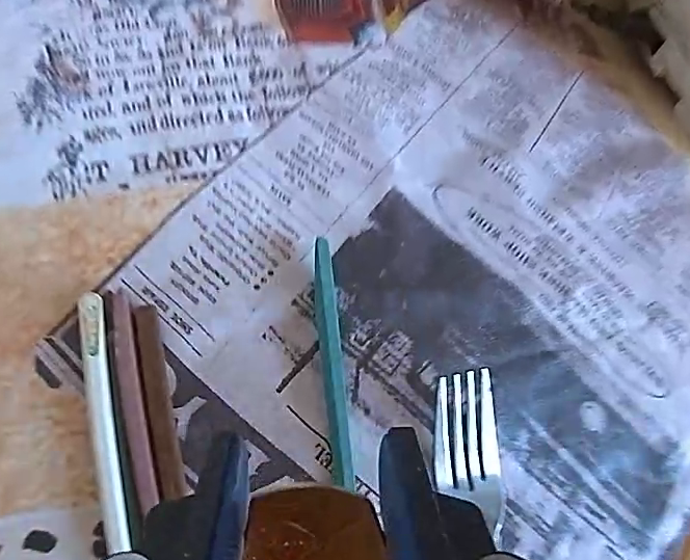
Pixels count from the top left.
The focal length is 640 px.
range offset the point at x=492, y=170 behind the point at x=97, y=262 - 2.6 inches
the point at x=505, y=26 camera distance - 13.4 inches
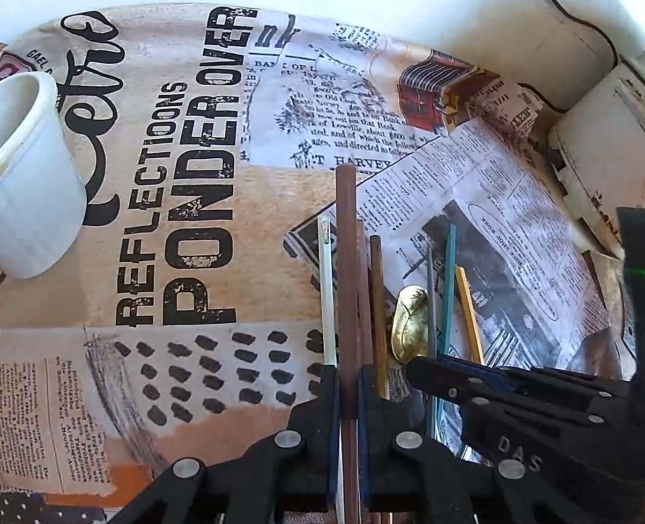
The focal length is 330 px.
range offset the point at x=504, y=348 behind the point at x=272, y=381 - 1.9 inches
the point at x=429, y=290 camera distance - 8.3 inches
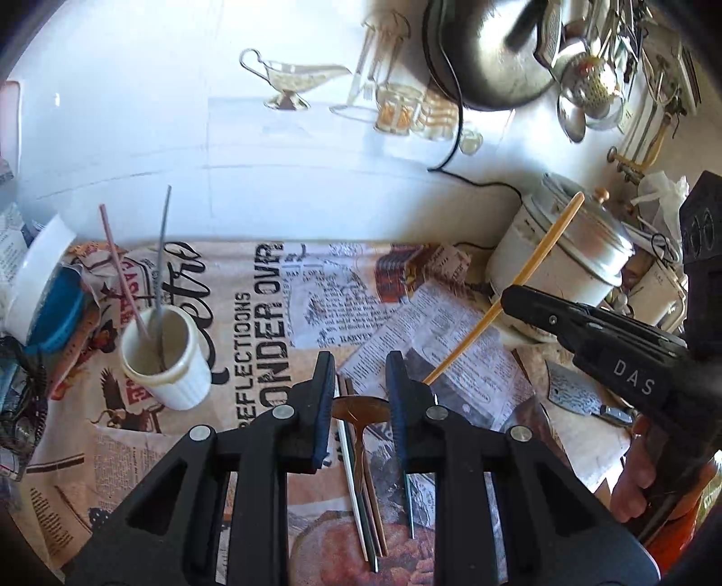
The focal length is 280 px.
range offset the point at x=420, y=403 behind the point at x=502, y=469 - 1.0 inches
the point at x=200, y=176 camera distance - 11.9 inches
